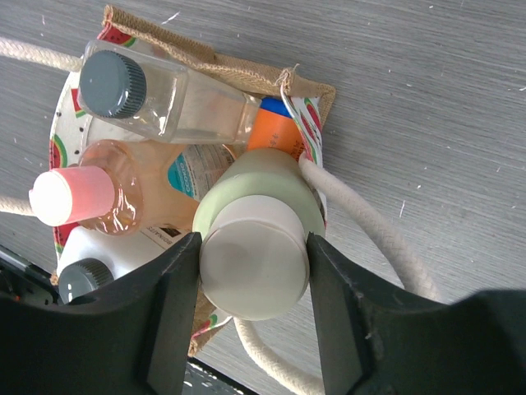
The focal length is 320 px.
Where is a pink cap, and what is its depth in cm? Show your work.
Pixel: (72, 197)
Opposite edges: (66, 168), (77, 222)
Apparent span = √((77 - 66)² + (222 - 168)²) = 55 px
Actual span ≈ 2.9 cm
Depth = focal length × actual span / apparent span = 320 × 2.9 / 55 = 16.9 cm
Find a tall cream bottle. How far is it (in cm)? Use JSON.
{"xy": [259, 206], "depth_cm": 13.5}
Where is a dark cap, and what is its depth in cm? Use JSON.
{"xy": [113, 85], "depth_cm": 16.9}
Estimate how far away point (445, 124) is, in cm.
27.8
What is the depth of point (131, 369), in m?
0.071
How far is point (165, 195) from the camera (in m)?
0.219
